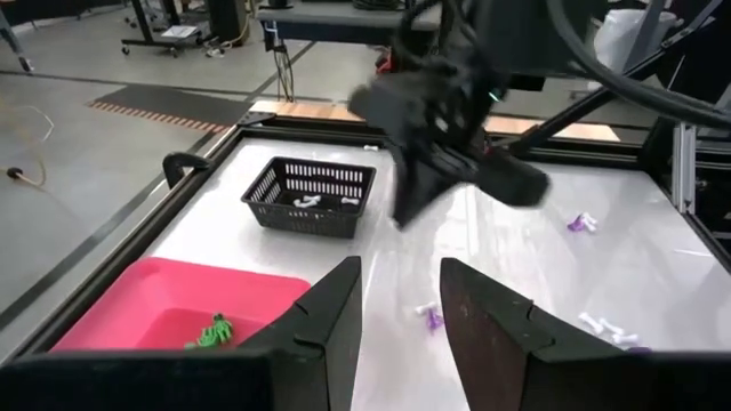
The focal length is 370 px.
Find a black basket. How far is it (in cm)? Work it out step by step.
Location: (292, 178)
Endpoints: (249, 189), (365, 203)
Size in the image = sqrt((365 - 249)**2 + (203 - 189)**2) = 117 px
Real size ~ 16.0 cm
Distance from the camera = focal length * real size / size in the image = 370 * 16.0 / 117 = 50.6 cm
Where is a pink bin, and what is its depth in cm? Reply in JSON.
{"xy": [151, 314], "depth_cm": 37.7}
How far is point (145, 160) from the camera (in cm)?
219.4
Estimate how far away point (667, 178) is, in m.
0.58
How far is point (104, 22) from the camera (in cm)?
466.4
